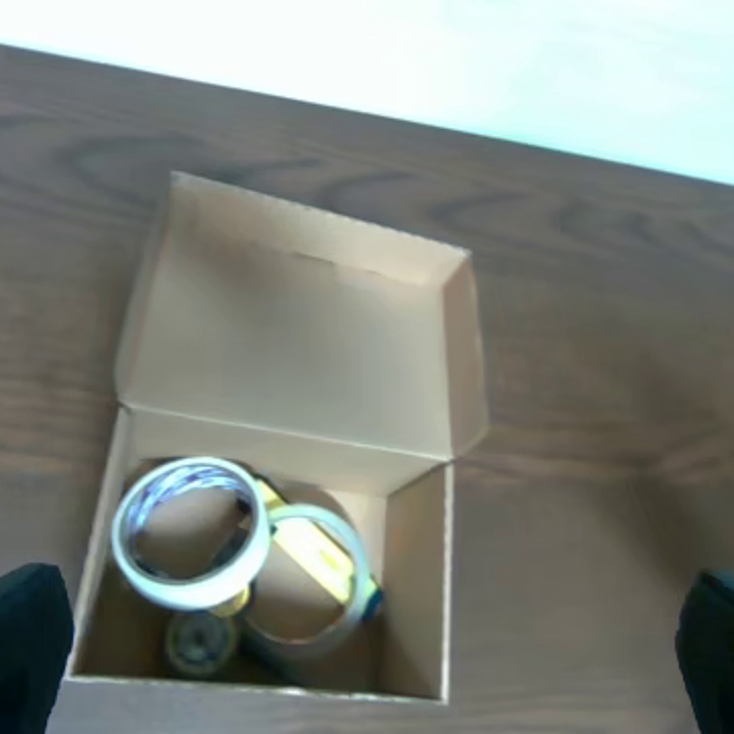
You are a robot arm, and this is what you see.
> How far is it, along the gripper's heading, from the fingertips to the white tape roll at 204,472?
about 27.7 cm
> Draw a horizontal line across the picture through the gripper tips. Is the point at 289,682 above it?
no
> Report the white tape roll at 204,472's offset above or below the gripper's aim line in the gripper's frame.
down 17.2 cm
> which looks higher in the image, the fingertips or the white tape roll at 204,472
the white tape roll at 204,472
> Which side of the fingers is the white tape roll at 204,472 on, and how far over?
left 10.5 cm
